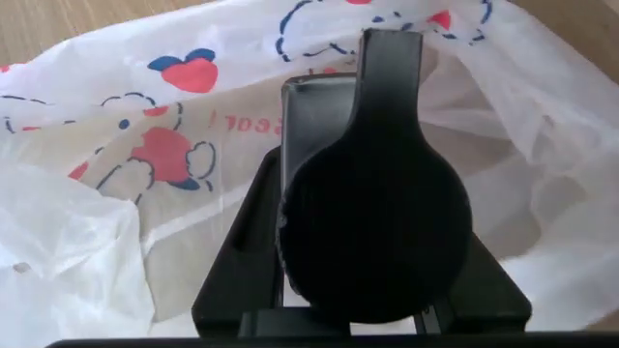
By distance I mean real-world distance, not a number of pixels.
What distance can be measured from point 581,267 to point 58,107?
9.35 inches

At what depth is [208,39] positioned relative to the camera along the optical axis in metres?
0.136

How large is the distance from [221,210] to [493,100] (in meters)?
0.174

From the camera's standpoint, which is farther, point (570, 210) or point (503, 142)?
point (503, 142)

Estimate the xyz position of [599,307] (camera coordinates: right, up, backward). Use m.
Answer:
(0.113, -0.053, -0.122)

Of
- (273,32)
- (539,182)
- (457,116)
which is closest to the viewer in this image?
(273,32)

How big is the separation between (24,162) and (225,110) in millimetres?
116

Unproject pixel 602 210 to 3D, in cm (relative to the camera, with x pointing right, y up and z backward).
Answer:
(12.4, -1.6, -13.3)

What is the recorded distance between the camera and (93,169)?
20.1 cm

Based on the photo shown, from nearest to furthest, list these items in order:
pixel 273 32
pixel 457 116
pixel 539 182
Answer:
pixel 273 32 → pixel 539 182 → pixel 457 116

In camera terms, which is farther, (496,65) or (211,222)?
(211,222)

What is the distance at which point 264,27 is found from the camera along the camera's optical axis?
0.447ft

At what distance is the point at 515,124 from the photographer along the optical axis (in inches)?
6.68

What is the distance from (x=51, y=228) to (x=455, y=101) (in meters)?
0.245

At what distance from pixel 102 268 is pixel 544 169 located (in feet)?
0.813

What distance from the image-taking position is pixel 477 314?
70mm

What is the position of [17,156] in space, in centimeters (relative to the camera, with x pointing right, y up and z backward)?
(-15.6, 0.9, -16.8)

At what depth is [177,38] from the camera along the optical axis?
0.435ft

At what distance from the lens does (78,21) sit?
0.269m

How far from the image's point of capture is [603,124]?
0.456 ft

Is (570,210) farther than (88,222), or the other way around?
(88,222)

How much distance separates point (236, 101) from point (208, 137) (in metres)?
0.033

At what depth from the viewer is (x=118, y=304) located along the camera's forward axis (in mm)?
181
